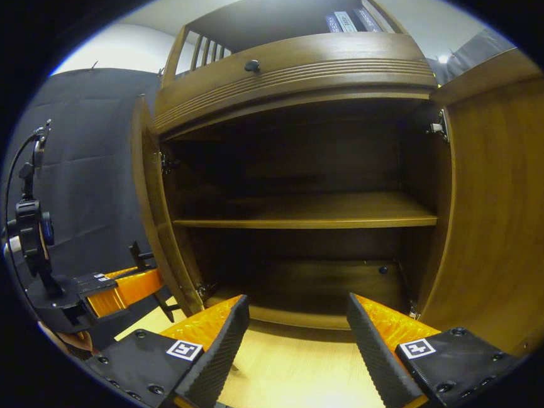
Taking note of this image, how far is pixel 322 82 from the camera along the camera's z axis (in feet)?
0.604

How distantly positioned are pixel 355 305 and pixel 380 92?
0.788 ft

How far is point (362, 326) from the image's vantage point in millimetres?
95

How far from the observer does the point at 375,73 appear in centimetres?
15.9

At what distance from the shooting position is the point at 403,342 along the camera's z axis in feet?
0.201

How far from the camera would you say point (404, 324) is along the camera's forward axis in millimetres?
78

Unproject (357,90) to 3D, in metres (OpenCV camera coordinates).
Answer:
(0.090, -0.147, 0.178)

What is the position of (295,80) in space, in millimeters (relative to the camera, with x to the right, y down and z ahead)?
(22, -164, 194)

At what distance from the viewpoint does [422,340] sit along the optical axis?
53mm

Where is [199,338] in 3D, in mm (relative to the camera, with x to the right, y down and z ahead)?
(-43, 81, 82)

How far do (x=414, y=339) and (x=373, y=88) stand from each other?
25.7cm

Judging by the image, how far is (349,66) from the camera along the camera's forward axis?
16.7cm

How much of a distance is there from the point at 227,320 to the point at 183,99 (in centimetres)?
32.6

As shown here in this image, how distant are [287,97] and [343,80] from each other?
6.9 centimetres

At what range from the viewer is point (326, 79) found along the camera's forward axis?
18.2cm

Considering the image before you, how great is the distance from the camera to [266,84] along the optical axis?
8.14 inches
